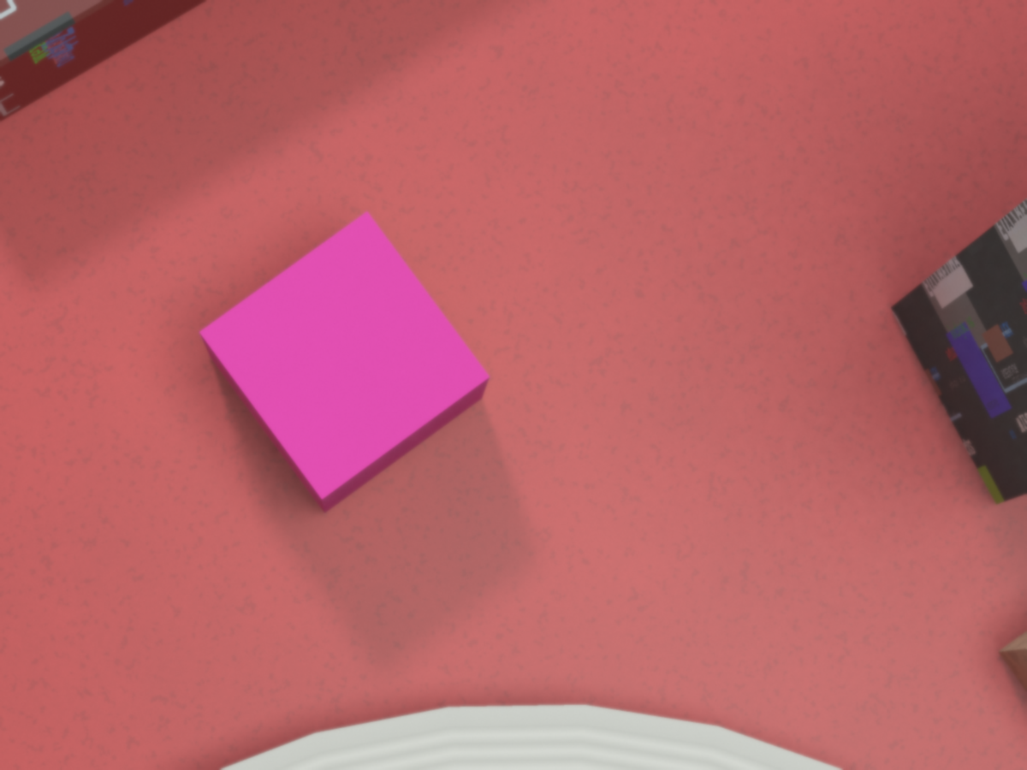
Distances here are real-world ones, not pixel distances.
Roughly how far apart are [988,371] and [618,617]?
8.0 cm

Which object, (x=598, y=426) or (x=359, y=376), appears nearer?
(x=359, y=376)

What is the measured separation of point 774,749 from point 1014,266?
0.339 ft

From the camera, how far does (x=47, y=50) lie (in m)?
0.51

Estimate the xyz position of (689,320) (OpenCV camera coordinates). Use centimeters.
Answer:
(3.0, -1.1, 53.7)

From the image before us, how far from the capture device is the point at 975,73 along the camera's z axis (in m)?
0.54

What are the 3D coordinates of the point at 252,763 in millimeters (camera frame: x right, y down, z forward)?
(-43, 62, 508)

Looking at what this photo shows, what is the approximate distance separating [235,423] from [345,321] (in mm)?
41

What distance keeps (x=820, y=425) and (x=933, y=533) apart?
0.088 feet

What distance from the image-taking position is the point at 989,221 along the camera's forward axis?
542 mm

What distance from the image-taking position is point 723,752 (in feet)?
1.68

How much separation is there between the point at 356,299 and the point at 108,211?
0.06m

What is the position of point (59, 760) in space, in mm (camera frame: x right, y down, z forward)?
(-76, 63, 524)

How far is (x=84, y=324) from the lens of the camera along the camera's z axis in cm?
53.2

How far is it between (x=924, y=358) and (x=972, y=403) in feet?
0.06

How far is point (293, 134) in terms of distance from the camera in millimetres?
538

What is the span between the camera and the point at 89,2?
503 mm

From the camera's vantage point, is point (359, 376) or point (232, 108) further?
point (232, 108)

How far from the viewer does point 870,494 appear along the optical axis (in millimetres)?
535

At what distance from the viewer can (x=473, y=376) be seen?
19.72 inches

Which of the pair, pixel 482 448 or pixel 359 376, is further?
pixel 482 448
